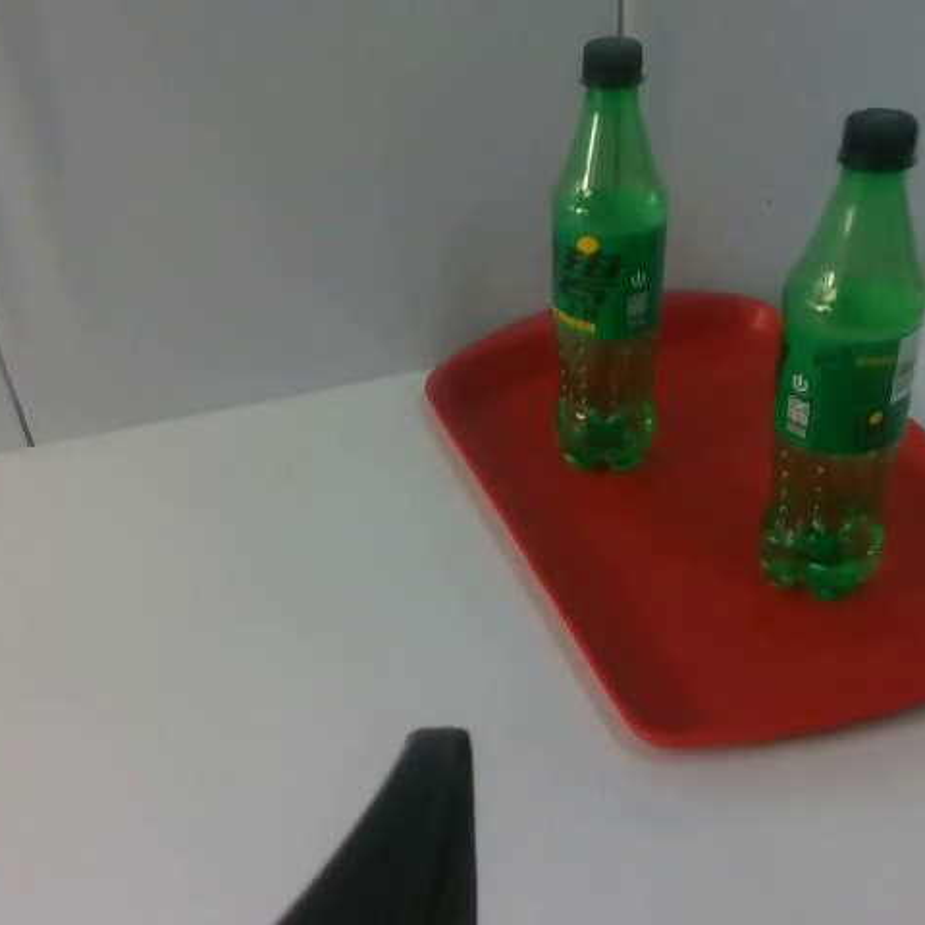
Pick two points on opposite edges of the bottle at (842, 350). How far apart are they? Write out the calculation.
Actual size: about 5.6 cm
Edge pixels: (783, 341), (914, 363)
Size in the image = sqrt((914 - 783)^2 + (363 - 341)^2) = 133 px
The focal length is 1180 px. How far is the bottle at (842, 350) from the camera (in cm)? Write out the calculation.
Depth = focal length * actual size / size in the image = 1180 * 5.6 / 133 = 49.7 cm
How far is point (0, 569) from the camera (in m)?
0.64
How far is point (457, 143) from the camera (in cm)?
68.4
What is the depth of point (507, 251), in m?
0.74
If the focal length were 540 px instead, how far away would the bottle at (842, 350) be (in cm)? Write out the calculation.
Depth = focal length * actual size / size in the image = 540 * 5.6 / 133 = 22.7 cm
